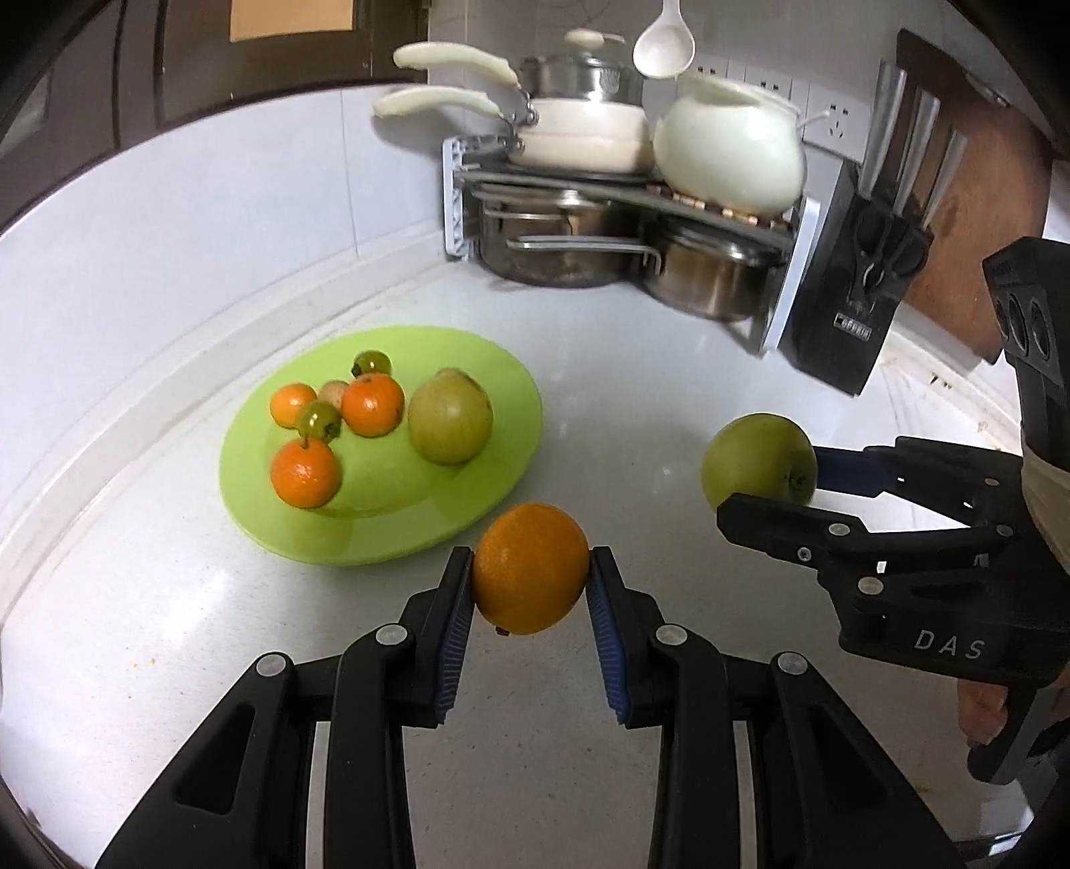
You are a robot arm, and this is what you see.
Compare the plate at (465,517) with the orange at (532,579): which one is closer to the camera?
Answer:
the orange
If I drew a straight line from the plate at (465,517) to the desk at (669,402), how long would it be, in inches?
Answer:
7.3 in
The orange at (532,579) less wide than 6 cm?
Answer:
yep
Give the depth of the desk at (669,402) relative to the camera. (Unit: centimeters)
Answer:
30.0 cm
